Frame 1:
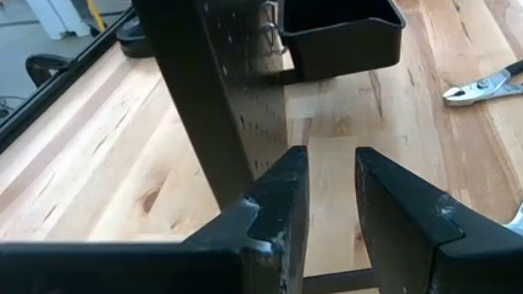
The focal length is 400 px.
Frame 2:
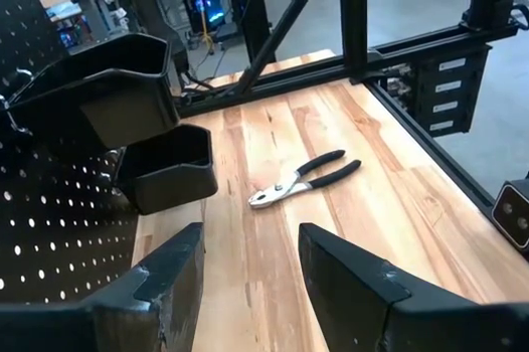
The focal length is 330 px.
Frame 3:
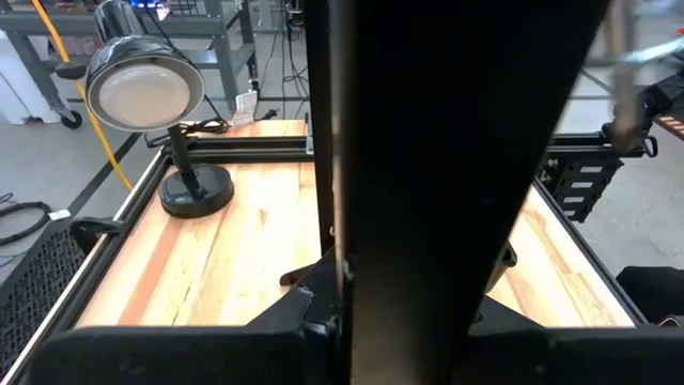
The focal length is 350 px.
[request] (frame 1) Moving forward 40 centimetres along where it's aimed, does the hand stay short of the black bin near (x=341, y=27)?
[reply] No
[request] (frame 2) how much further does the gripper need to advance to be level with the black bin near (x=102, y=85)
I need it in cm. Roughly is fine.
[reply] 13
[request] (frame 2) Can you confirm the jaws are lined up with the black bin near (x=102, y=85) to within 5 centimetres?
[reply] No
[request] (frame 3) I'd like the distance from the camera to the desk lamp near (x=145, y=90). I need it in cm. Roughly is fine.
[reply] 41
